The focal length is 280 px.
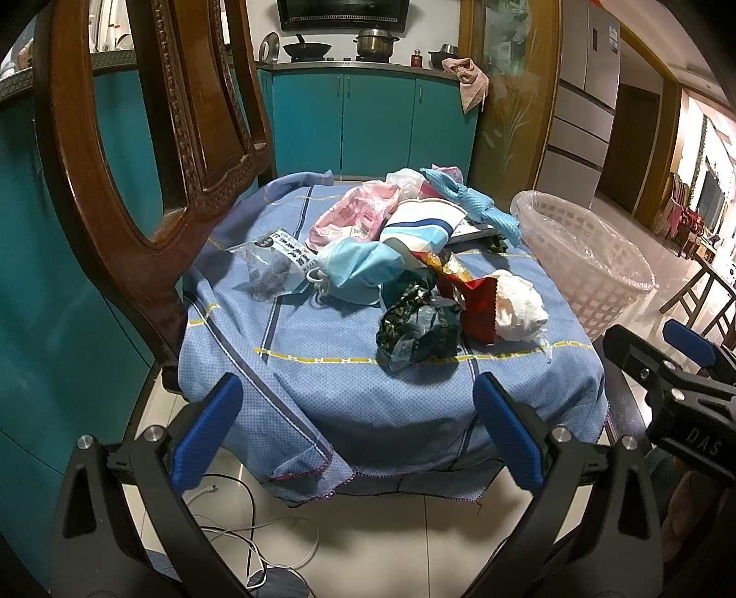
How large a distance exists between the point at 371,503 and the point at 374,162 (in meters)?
1.702

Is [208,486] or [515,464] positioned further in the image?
[208,486]

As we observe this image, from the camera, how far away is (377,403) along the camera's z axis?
0.627 feet

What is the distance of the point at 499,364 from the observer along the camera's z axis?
0.677ft

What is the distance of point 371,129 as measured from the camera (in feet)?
4.826

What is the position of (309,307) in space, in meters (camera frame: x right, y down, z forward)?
(-0.043, 0.009, 0.257)

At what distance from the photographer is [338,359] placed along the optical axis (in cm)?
21.2

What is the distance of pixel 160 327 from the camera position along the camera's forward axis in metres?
0.168

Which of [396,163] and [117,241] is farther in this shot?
[396,163]

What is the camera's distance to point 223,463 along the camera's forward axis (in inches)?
18.92

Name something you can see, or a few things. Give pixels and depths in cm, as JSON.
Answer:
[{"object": "dark green bag", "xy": [418, 326], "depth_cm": 18.9}, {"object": "blue face mask", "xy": [359, 267], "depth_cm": 23.7}, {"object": "white lattice basket", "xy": [584, 262], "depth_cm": 25.5}, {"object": "red snack wrapper", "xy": [468, 294], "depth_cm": 20.1}, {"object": "pink packet", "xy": [354, 213], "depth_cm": 32.0}]

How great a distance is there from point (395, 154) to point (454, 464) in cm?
170.8

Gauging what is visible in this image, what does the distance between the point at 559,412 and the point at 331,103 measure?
1.722 metres

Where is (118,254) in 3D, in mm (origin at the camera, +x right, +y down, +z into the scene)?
(-143, -26, 125)

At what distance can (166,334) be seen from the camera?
173mm

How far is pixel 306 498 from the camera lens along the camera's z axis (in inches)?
8.03

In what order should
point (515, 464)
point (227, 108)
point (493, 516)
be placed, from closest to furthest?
point (515, 464)
point (227, 108)
point (493, 516)

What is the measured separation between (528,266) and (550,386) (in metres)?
0.174
